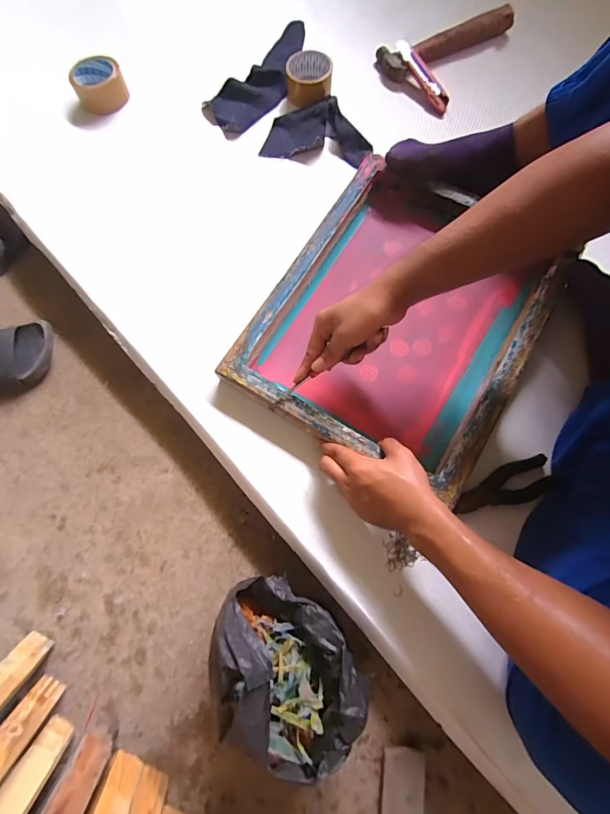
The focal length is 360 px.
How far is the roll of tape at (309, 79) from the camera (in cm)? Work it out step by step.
Edges: (308, 50), (308, 106)
Actual span: about 10.7 cm
Span in the image = 106 - 50 = 56 px
Depth = focal length * actual span / span in the image = 360 * 10.7 / 56 = 68.8 cm
